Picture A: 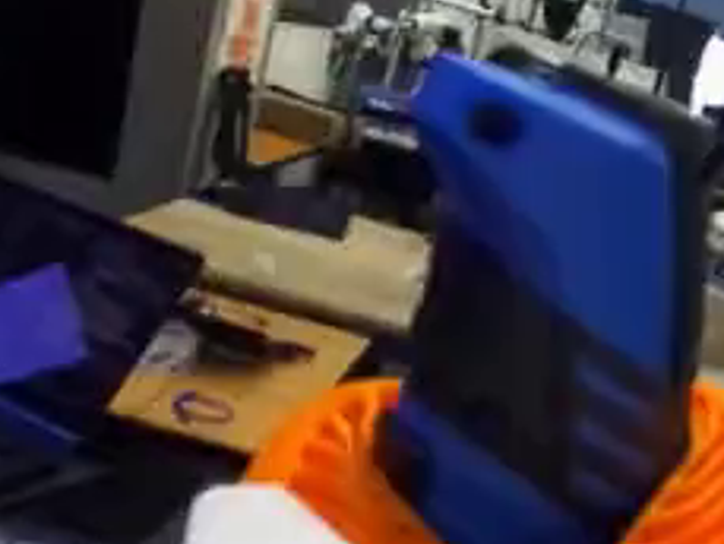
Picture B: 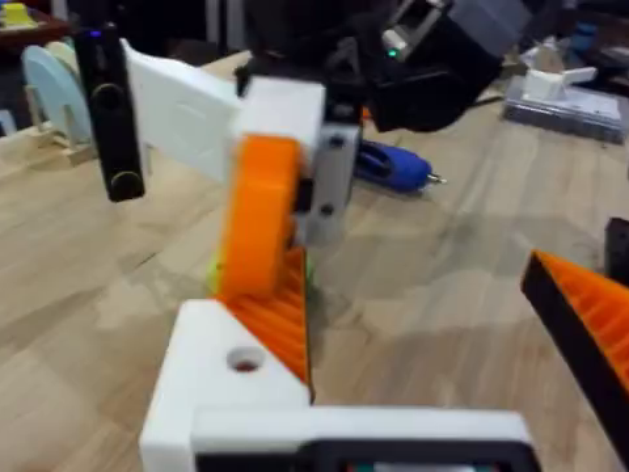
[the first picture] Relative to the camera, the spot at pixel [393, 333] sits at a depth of 6.4 ft.
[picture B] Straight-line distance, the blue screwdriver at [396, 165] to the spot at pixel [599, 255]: 0.8 ft.
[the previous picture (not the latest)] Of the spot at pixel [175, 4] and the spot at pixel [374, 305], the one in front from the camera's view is the spot at pixel [374, 305].
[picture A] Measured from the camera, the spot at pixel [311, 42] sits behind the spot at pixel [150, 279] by 10.6 ft.
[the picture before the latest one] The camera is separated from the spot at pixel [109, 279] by 3.5 ft.
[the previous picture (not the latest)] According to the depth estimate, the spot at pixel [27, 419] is 3.3 ft from the camera.
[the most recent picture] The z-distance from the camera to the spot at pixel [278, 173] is 0.6 ft.
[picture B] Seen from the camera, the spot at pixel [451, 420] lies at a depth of 0.3 ft.
